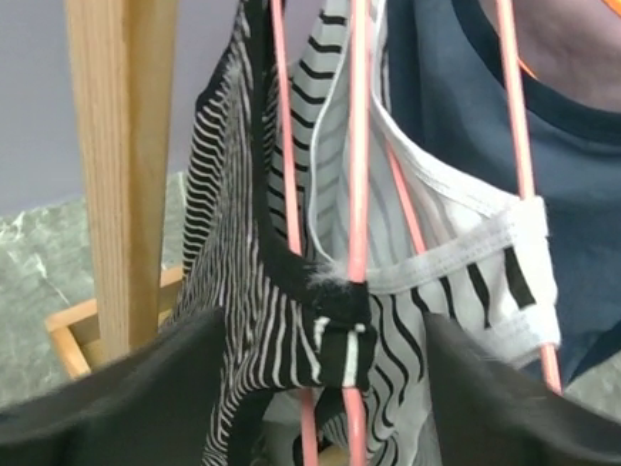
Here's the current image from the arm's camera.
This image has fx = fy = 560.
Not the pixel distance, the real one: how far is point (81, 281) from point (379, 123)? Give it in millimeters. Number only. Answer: 428
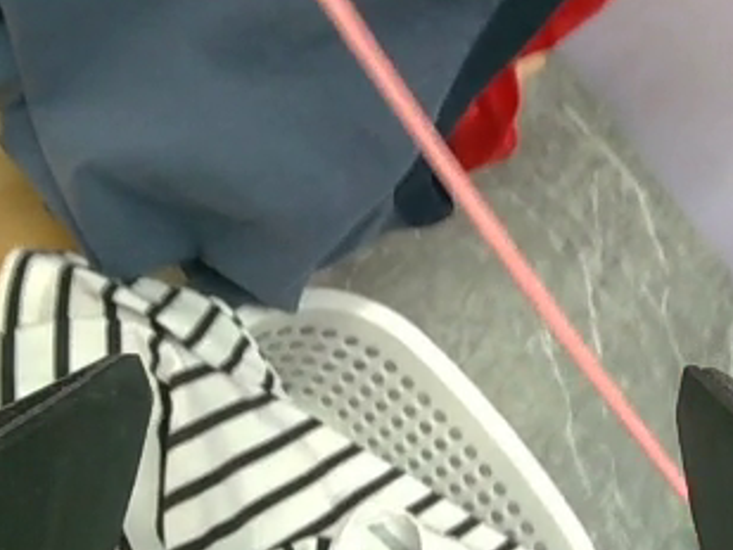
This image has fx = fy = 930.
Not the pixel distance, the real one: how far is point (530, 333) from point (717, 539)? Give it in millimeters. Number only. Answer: 494
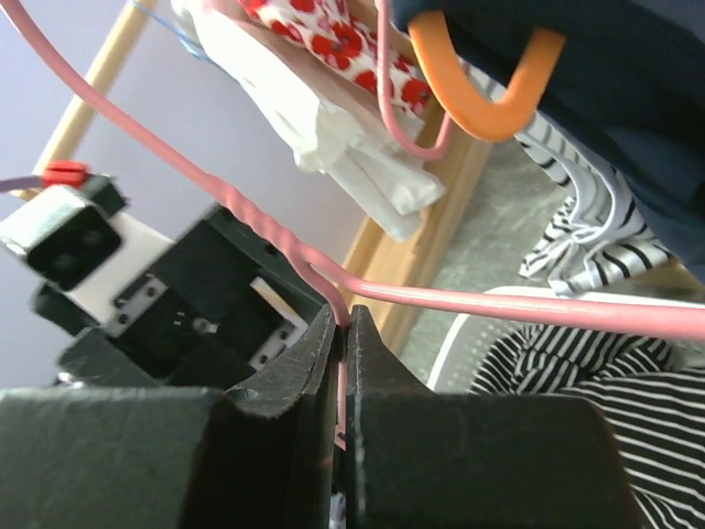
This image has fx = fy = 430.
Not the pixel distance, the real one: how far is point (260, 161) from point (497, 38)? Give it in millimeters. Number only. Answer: 715
